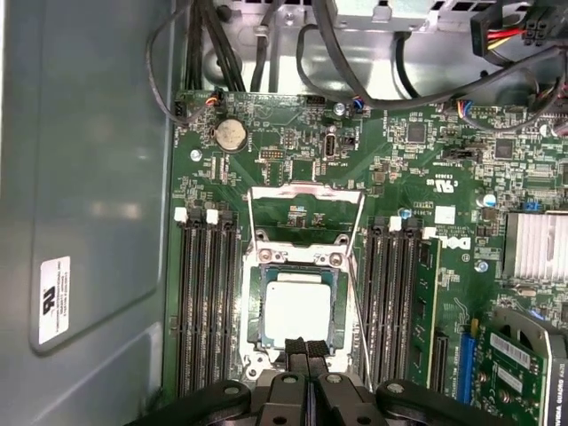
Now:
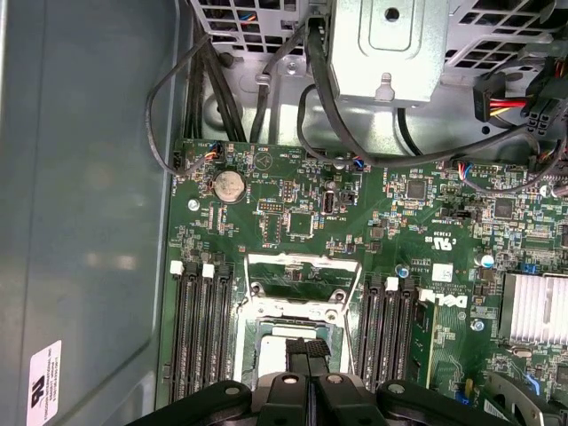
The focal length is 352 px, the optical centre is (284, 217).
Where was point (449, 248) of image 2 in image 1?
[451, 190]
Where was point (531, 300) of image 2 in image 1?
[534, 238]
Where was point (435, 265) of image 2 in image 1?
[437, 208]
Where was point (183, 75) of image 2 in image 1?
[182, 29]
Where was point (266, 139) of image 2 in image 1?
[266, 91]
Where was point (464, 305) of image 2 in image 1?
[468, 247]
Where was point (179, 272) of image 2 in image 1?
[184, 220]
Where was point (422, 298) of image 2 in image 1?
[425, 236]
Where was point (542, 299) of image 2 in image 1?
[545, 237]
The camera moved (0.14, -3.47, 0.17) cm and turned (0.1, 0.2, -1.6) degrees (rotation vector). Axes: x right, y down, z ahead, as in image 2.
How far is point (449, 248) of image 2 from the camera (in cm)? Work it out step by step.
Same point in image 1: (451, 190)
Lens distortion: small
Corrected for the turn = (451, 190) rotated by (-0.1, -0.2, 1.6) degrees = (450, 195)
Disparity in y = 195 - 248 = -53 px
Pixels from centre = 195 - 217 = -22 px
Depth = (focal length * move down - pixels from centre * move ahead) / disparity = (352 * (-3.47) - (-22) * 0.17) / (-53) = (-1221.44 - (-3.74)) / (-53) = -1217.7 / (-53) = 23.0 cm
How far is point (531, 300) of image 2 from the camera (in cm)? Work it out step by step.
Same point in image 1: (534, 238)
Lens distortion: small
Corrected for the turn = (534, 238) rotated by (-0.1, -0.2, 1.6) degrees = (531, 246)
Disparity in y = 246 - 300 = -54 px
Pixels from centre = 246 - 217 = 29 px
Depth = (focal length * move down - pixels from centre * move ahead) / disparity = (352 * (-3.47) - 29 * 0.17) / (-54) = (-1221.44 - 4.93) / (-54) = -1226.37 / (-54) = 22.7 cm
